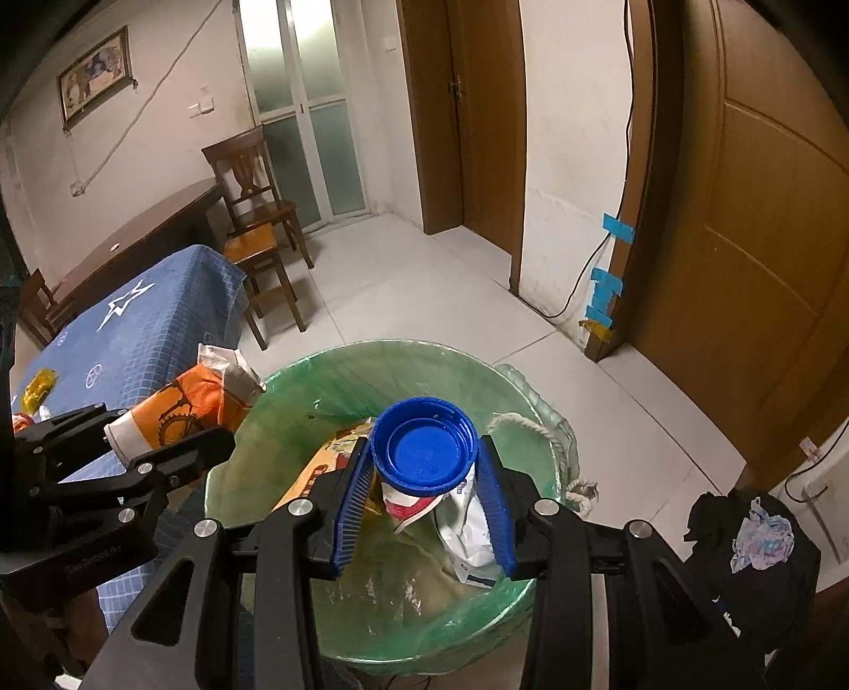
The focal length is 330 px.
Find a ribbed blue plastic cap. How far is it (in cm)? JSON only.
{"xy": [423, 441], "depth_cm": 12.5}
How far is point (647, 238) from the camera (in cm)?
78.9
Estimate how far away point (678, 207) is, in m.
0.698
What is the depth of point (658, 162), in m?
0.602
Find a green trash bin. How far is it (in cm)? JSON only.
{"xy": [399, 612], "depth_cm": 20.0}
